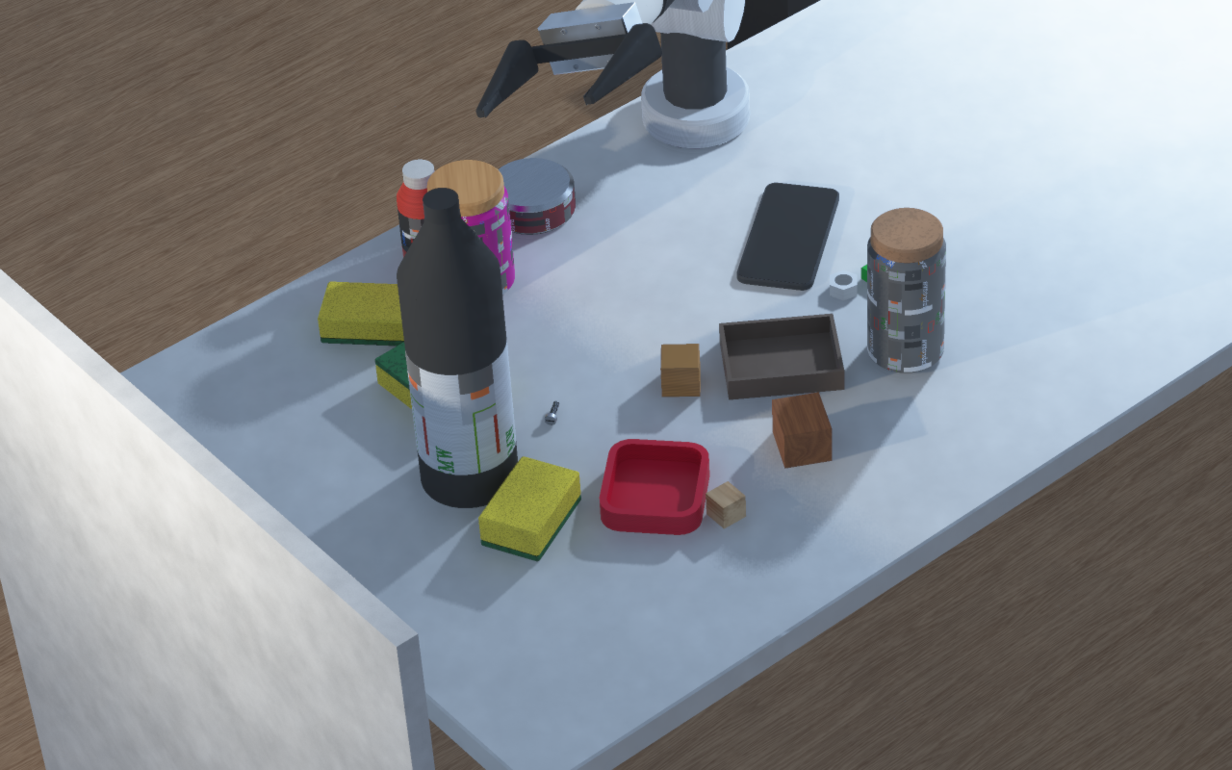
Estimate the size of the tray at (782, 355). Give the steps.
True size ≈ 10.8 cm
Opposite edges: (723, 361), (840, 351)
Size in the image = √((840 - 723)² + (361 - 351)²) = 117 px
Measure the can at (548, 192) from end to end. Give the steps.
True size ≈ 6.6 cm
Opposite edges: (508, 201), (574, 187)
Size in the image = √((574 - 508)² + (201 - 187)²) = 67 px
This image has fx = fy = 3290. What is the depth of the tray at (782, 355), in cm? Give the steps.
Depth = focal length × true size / size in the image = 3290 × 10.8 / 117 = 303.7 cm
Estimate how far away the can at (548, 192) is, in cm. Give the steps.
Depth = focal length × true size / size in the image = 3290 × 6.6 / 67 = 324.1 cm
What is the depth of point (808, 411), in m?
2.92
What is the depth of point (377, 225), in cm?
452.5
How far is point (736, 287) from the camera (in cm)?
311.6
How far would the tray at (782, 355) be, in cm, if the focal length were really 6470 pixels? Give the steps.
Depth = focal length × true size / size in the image = 6470 × 10.8 / 117 = 597.2 cm
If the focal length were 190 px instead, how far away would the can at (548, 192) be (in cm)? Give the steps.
Depth = focal length × true size / size in the image = 190 × 6.6 / 67 = 18.7 cm
